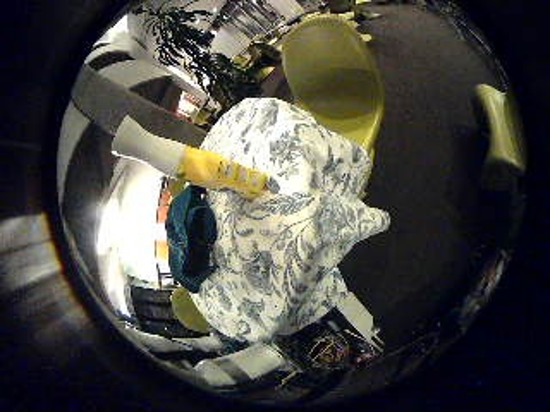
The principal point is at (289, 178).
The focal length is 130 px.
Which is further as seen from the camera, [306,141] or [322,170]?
[322,170]

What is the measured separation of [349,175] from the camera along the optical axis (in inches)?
15.59

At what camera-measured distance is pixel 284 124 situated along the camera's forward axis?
26.3 cm

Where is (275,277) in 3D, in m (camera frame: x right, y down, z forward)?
(-0.025, 0.163, 0.164)

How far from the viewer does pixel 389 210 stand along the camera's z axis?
0.719 metres

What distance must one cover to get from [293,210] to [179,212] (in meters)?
0.304

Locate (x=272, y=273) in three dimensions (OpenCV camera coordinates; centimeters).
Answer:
(-3.1, 16.1, 16.9)

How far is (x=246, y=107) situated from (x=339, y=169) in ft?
1.258

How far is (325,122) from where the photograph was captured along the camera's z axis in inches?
24.38

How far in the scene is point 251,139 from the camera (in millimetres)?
322

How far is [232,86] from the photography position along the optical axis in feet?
4.506

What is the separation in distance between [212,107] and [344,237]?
4.305 metres

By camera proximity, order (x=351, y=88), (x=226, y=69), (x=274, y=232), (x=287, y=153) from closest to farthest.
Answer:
(x=274, y=232)
(x=287, y=153)
(x=351, y=88)
(x=226, y=69)

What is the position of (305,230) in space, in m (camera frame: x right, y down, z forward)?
(0.018, 0.081, 0.168)

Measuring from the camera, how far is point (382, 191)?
78.5 cm

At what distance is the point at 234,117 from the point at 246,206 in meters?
0.385

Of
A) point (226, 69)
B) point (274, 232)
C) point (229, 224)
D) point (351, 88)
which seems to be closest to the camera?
point (274, 232)

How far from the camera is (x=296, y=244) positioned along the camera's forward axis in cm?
16.6

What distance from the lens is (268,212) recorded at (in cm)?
21.3

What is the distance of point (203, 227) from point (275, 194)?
0.239m

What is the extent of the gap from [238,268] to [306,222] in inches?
7.48

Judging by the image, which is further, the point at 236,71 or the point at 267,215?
the point at 236,71

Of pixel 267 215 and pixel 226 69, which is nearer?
pixel 267 215
